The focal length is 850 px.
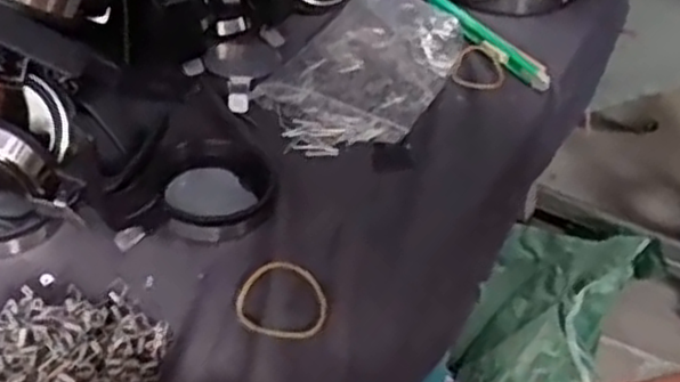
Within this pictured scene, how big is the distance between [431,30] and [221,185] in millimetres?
202

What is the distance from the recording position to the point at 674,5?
32.09 inches

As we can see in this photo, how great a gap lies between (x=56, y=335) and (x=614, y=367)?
824 millimetres

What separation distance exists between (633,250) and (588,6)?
0.345m

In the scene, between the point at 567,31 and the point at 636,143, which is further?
the point at 636,143

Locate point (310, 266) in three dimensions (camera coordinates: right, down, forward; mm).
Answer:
(-16, 40, 461)

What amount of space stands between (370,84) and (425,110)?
0.136 feet

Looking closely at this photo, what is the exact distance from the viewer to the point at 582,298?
92.9cm

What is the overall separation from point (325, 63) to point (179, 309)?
0.231 m

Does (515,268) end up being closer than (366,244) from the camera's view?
No

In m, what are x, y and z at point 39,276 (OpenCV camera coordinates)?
(-0.162, 0.046, 0.464)

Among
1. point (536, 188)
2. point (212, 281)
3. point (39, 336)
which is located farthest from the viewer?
point (536, 188)

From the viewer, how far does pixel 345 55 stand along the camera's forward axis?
61.0 cm

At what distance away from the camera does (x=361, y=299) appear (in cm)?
44.8

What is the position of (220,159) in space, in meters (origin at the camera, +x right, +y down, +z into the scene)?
(-0.071, -0.019, 0.507)

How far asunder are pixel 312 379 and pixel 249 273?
0.076m

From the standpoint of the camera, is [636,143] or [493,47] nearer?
[493,47]

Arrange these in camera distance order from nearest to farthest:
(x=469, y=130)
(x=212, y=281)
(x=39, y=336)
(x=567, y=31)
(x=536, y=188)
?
(x=39, y=336) → (x=212, y=281) → (x=469, y=130) → (x=567, y=31) → (x=536, y=188)

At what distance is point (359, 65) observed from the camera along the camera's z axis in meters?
0.595

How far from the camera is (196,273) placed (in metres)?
0.464

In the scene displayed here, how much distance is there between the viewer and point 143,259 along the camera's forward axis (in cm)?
47.5

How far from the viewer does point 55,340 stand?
0.397m

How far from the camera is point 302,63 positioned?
614 millimetres
